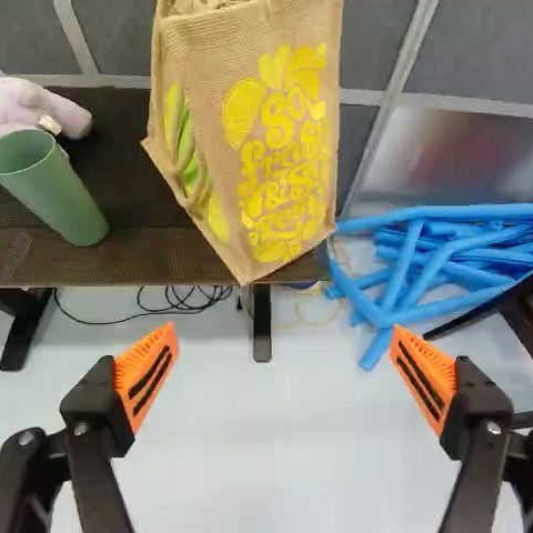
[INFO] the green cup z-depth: 14in
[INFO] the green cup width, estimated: 3in
